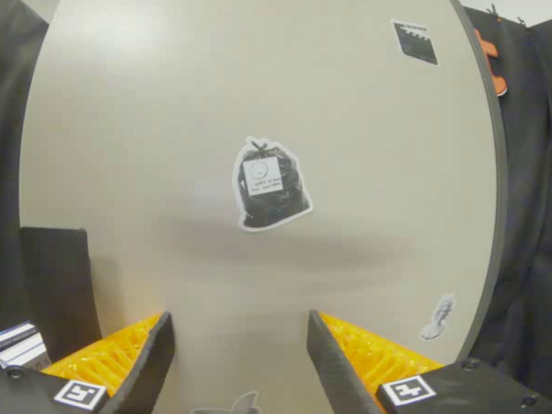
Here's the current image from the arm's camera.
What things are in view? Pale panel, stickers, gripper fingers, dark curtains
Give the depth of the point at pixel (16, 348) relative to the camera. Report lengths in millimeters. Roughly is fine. 321
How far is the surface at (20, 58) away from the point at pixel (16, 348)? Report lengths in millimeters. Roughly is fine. 908
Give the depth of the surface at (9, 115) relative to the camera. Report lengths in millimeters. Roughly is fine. 563
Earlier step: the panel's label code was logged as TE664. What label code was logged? The logged label code was TE664.
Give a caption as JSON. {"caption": "A robot gripper facing a pale panel with stickers on it"}
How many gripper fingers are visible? There are two gripper fingers visible.
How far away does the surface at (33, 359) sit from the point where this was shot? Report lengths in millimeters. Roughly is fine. 326
